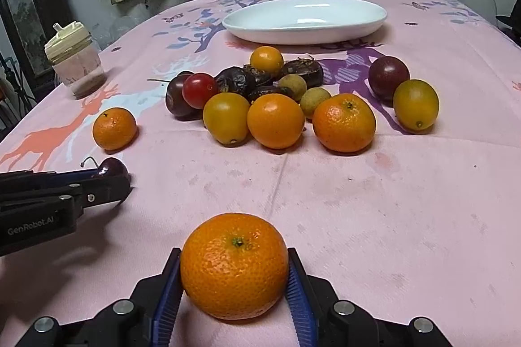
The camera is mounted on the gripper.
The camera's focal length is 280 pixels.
Tell me how far into the scene the yellow-green round fruit at (227, 110) sits, measured from the camera. ~0.193 meters
Jaw opening for the orange fruit at (234, 259)? ~0.042 meters
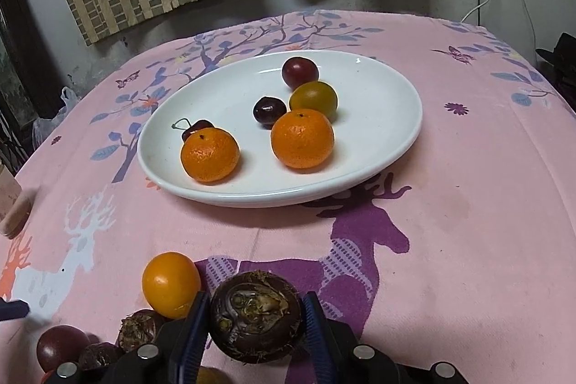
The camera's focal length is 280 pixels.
Tell me how far into the scene the round glossy orange at (302, 136) sits, measured from the camera. ~0.176 meters
Jaw opening for the round glossy orange at (302, 136)? ~0.044 meters
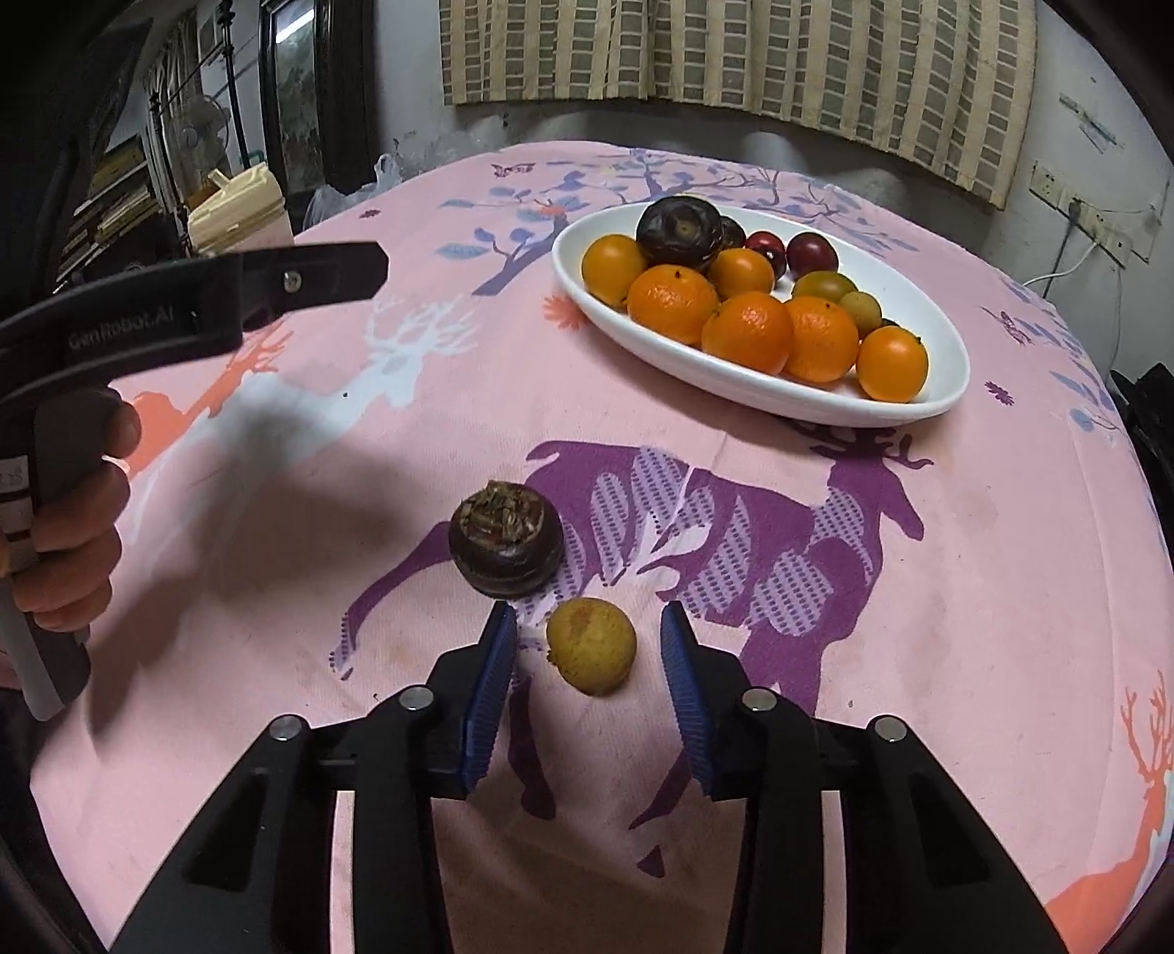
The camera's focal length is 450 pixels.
Tell me how far into the scene the small pale yellow fruit sits, measured from the camera. ~0.112 meters
Jaw opening for the small pale yellow fruit? ~0.023 meters
